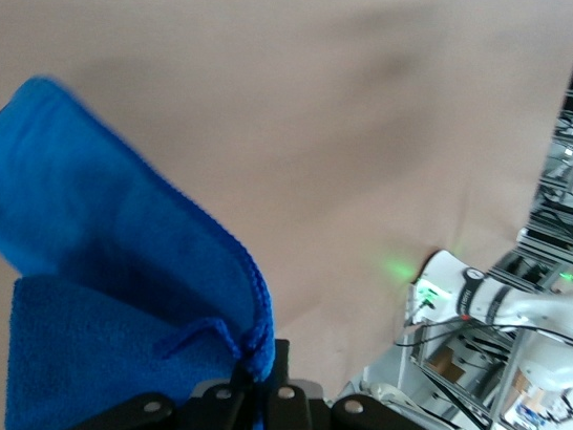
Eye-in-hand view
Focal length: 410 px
Find the distance between the surface at column 517, row 205 and the camera. (in cm) A rough figure will do. Write numbers in words.

One hundred forty-three centimetres

For this image, determine the depth of the surface at column 532, row 153. (in cm) A rough figure will do. Write numbers in words.

One hundred thirty-five centimetres

Distance of the surface at column 77, row 265 from the lens? (in cm) A rough figure will do. Write numbers in words.

Twenty-four centimetres

Identify the one closer to the camera: the surface at column 130, row 306 or the surface at column 275, row 318.

The surface at column 130, row 306

What's the range from the camera to the surface at column 217, row 24? (in cm) A rough figure will do. Write numbers in words.

Forty-eight centimetres

What's the range from the camera to the surface at column 80, row 416? (in cm) A rough figure will do. Write numbers in words.

Seventeen centimetres

